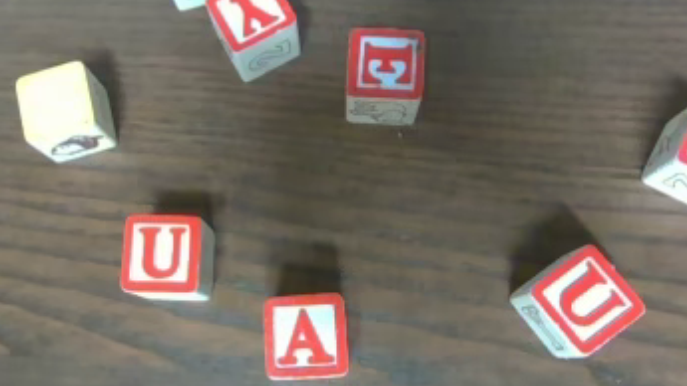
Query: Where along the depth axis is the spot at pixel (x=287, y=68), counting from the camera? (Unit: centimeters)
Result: 29.7 centimeters.
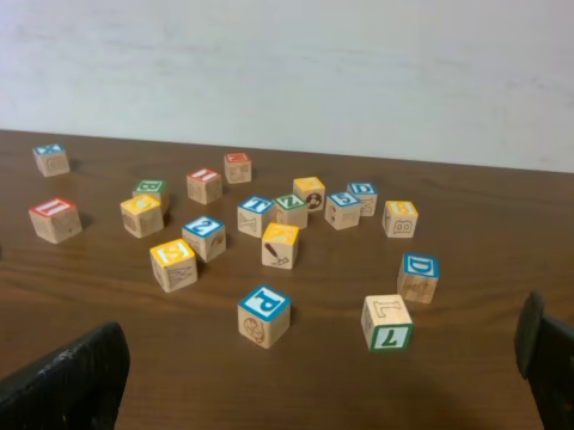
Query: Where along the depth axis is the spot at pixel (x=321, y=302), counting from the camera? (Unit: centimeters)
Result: 34.3 centimeters.
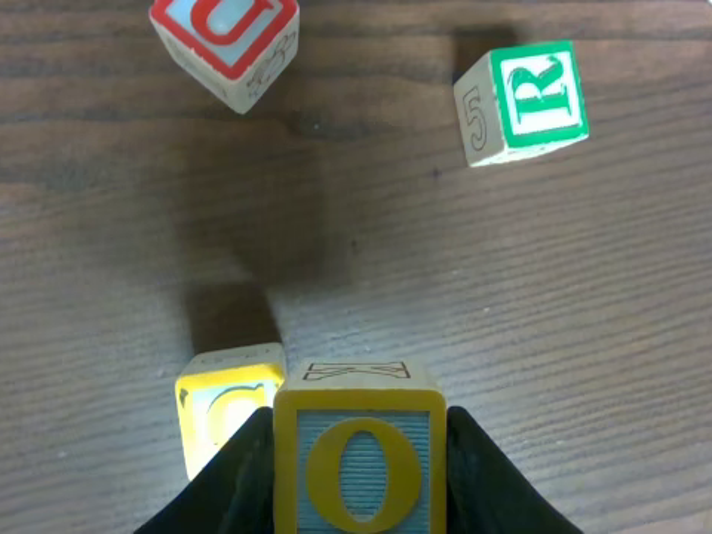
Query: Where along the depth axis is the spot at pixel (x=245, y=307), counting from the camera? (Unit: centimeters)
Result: 16.2 centimeters.
